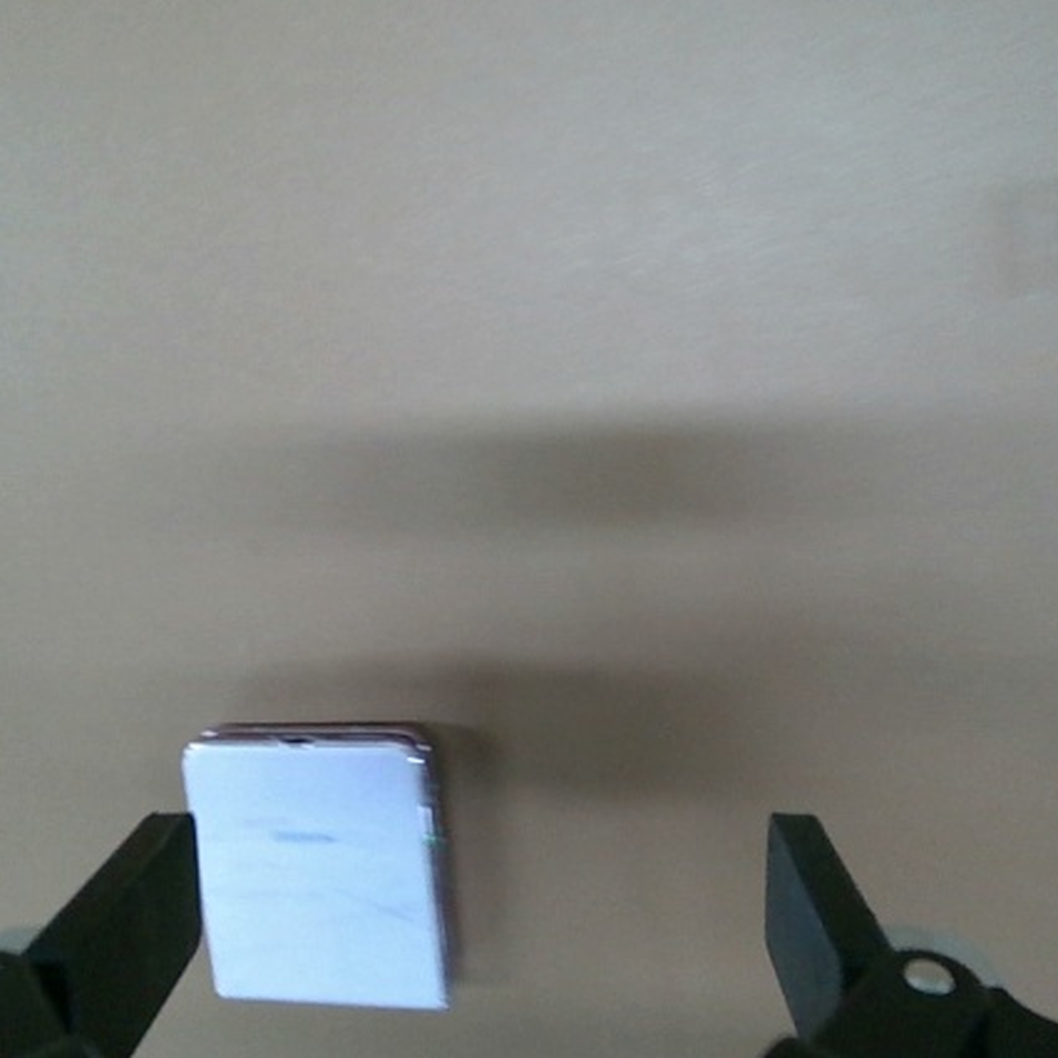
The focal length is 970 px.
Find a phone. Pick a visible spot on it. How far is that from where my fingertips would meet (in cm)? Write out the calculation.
Where the fingertips would meet: pixel (483, 836), depth ≈ 16.4 cm
Phone: pixel (319, 820), depth ≈ 28.2 cm
Ahead = object depth - fingertip depth = 28.2 - 16.4 = 11.8 cm
Right of the fingertips ≈ -5.6 cm
Down from the fingertips ≈ 4.0 cm
Distance = sqrt(ahead^2 + right^2 + down^2) = sqrt(11.8^2 + (-5.6)^2 + 4.0^2) = 13.7 cm
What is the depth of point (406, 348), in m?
0.271
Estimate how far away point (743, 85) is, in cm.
24.9
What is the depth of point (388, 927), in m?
0.284
